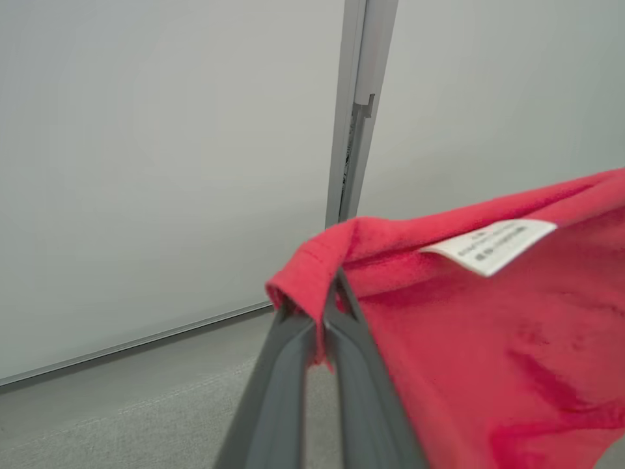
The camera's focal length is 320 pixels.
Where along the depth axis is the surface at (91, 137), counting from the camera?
348 mm.
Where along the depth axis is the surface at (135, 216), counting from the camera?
422 mm.
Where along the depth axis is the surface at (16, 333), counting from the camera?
450 mm.
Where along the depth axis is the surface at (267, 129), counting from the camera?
428 mm.
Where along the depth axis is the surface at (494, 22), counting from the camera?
460 mm.
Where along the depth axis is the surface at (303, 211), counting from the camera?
540 mm.
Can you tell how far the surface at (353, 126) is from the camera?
Close to 484 mm.
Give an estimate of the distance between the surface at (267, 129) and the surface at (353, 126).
Just about 135 mm.
